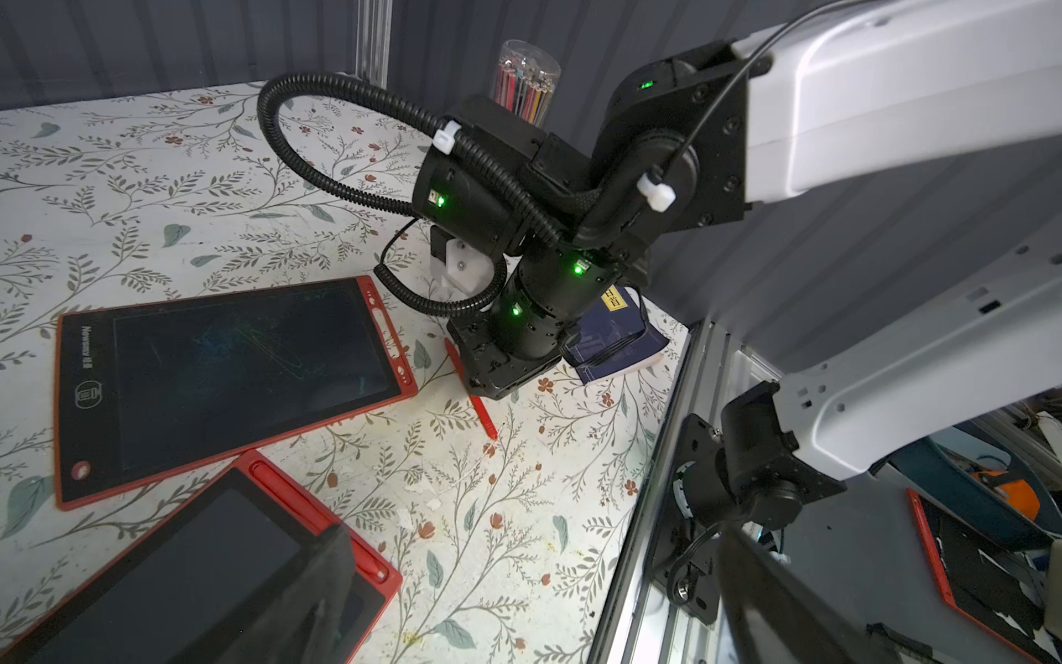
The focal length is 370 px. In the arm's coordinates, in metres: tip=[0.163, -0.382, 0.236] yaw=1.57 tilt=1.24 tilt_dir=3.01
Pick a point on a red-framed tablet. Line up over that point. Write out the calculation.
Red-framed tablet: at (186, 381)
Where the gripper would land: (414, 637)
Error right in the image ≈ -0.200 m
Error up in the image ≈ 0.137 m
Image right, in the arm's axes = (cos(yaw), sin(yaw)) = (cos(1.57), sin(1.57)) = (0.001, 1.000)
Image up, in the arm's axes = (-sin(yaw), cos(yaw)) = (-1.000, 0.001)
Move = error right * image right + error up * image up = -0.200 * (0.001, 1.000) + 0.137 * (-1.000, 0.001) = (-0.137, -0.200) m
New position = tip + move = (0.163, -0.382) + (-0.137, -0.200) = (0.026, -0.582) m
Distance to move = sqrt((-0.137)^2 + (-0.200)^2) = 0.242 m
Lined up already (within 0.02 m)? 0.242 >= 0.02, so no
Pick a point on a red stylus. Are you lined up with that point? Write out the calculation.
Red stylus: at (492, 434)
Where the gripper would land: (414, 637)
Error right in the image ≈ 0.042 m
Error up in the image ≈ 0.142 m
Image right, in the arm's axes = (cos(yaw), sin(yaw)) = (cos(1.57), sin(1.57)) = (0.001, 1.000)
Image up, in the arm's axes = (-sin(yaw), cos(yaw)) = (-1.000, 0.001)
Move = error right * image right + error up * image up = 0.042 * (0.001, 1.000) + 0.142 * (-1.000, 0.001) = (-0.142, 0.042) m
New position = tip + move = (0.163, -0.382) + (-0.142, 0.042) = (0.021, -0.340) m
Distance to move = sqrt((-0.142)^2 + 0.042^2) = 0.148 m
Lined up (within 0.02 m)? 0.148 >= 0.02, so no
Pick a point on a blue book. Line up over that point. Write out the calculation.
Blue book: at (610, 323)
Where the gripper would land: (414, 637)
Error right in the image ≈ 0.183 m
Error up in the image ≈ 0.307 m
Image right, in the arm's axes = (cos(yaw), sin(yaw)) = (cos(1.57), sin(1.57)) = (0.001, 1.000)
Image up, in the arm's axes = (-sin(yaw), cos(yaw)) = (-1.000, 0.001)
Move = error right * image right + error up * image up = 0.183 * (0.001, 1.000) + 0.307 * (-1.000, 0.001) = (-0.307, 0.183) m
New position = tip + move = (0.163, -0.382) + (-0.307, 0.183) = (-0.144, -0.199) m
Distance to move = sqrt((-0.307)^2 + 0.183^2) = 0.357 m
Lined up already (within 0.02 m)? 0.357 >= 0.02, so no
